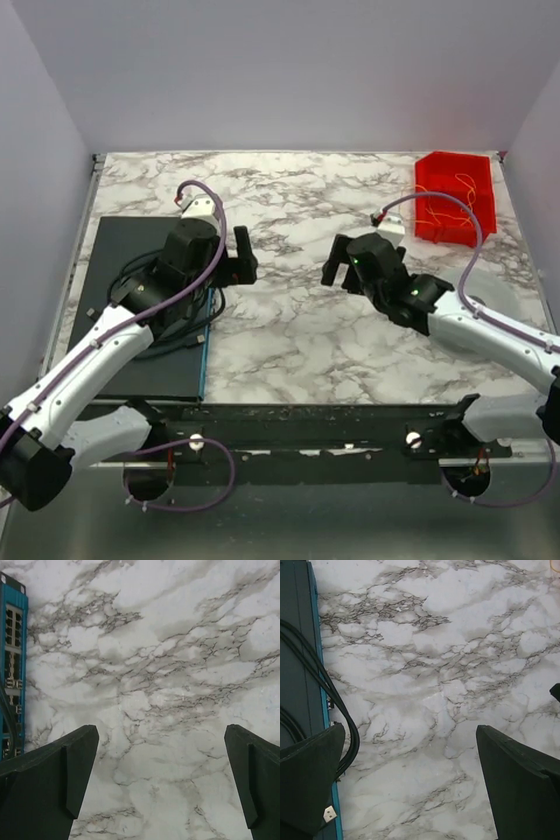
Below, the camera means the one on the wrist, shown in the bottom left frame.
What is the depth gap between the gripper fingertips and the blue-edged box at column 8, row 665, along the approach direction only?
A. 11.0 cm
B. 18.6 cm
B

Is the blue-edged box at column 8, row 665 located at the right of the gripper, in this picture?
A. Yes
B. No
B

